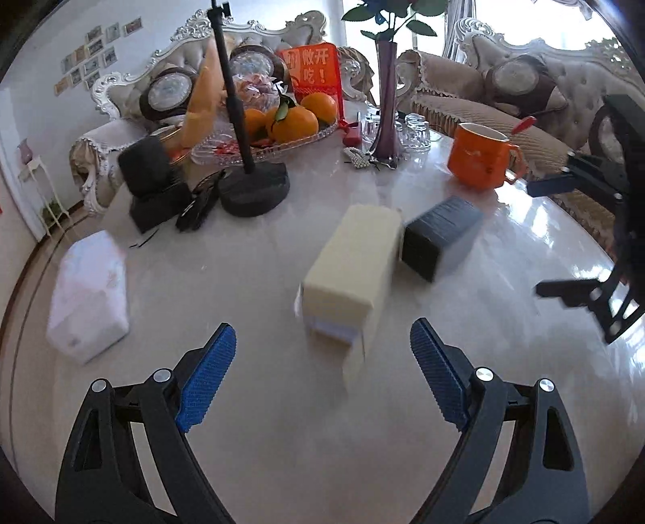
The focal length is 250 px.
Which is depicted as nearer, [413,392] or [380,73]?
[413,392]

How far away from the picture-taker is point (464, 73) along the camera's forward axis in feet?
2.962

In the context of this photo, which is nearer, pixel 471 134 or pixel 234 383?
pixel 234 383

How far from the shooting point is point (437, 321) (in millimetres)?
170

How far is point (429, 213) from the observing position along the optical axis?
0.640 ft

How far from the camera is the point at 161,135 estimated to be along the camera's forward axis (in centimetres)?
32.8

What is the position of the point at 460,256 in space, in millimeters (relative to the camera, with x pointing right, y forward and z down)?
(123, 196, -5)

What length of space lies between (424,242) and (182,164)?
39.7 cm

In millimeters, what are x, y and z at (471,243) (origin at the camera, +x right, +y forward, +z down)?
(140, 201, -17)

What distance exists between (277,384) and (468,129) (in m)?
0.380

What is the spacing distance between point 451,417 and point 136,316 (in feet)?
0.880

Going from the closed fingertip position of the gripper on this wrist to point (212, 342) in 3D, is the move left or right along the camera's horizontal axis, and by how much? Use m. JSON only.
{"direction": "left", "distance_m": 0.045}

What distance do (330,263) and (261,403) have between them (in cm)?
10.5

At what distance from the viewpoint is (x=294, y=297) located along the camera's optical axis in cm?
20.1

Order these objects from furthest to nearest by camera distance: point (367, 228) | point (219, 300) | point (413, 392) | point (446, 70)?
point (446, 70) → point (219, 300) → point (367, 228) → point (413, 392)

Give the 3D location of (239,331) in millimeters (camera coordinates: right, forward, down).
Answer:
(-65, 182, 55)

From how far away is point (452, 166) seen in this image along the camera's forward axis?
0.296 meters

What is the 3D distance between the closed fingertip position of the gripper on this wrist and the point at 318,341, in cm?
4.7

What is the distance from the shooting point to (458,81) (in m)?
0.916

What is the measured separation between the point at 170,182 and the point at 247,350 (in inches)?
11.08

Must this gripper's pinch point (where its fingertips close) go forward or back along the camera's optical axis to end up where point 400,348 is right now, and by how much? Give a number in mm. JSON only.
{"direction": "forward", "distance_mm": 29}

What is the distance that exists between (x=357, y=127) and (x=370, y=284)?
0.432 meters

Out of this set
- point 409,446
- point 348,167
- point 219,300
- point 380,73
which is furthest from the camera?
point 348,167

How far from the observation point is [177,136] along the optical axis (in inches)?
13.64

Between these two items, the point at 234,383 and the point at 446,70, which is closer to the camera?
the point at 234,383

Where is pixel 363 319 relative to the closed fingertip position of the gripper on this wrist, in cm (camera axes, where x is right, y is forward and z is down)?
(2.4, 0.6, -0.2)

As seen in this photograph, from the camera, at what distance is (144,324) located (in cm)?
19.0
